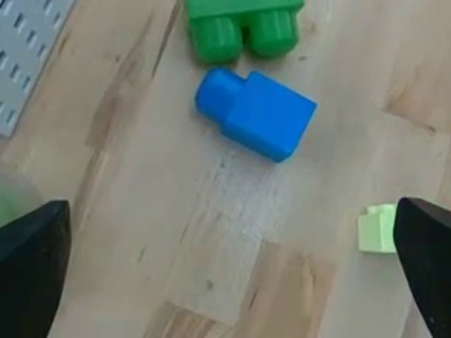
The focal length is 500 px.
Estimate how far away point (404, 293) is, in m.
0.27
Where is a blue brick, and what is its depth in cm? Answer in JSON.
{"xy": [253, 113], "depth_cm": 25.1}
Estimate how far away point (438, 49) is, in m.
0.30
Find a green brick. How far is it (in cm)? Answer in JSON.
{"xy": [246, 12], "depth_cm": 26.3}
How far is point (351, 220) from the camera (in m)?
0.27
